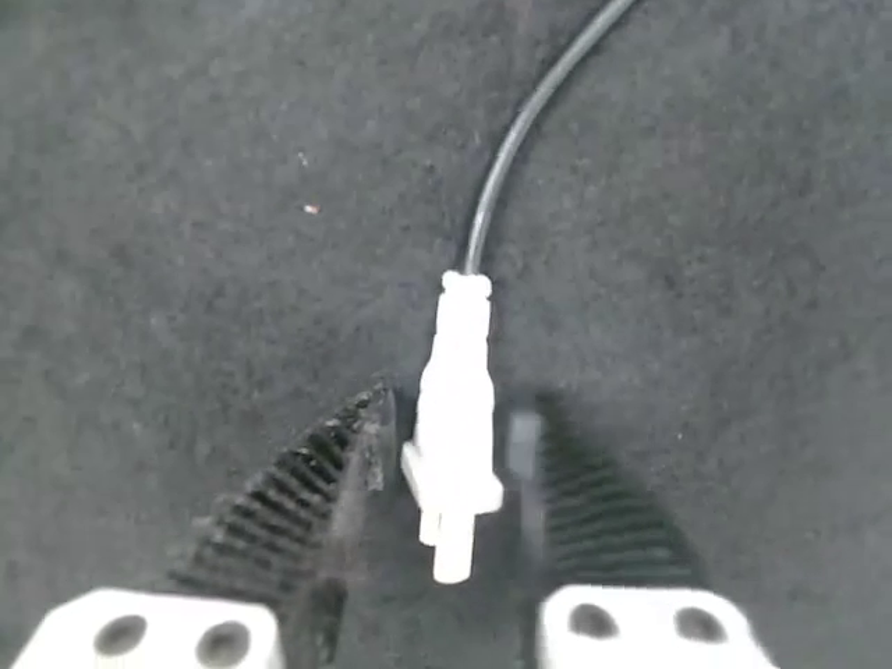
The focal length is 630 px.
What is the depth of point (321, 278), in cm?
11.2
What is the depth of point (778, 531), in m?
0.135
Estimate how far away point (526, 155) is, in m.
0.107
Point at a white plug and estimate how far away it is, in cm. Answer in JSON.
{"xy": [448, 460], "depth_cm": 10.9}
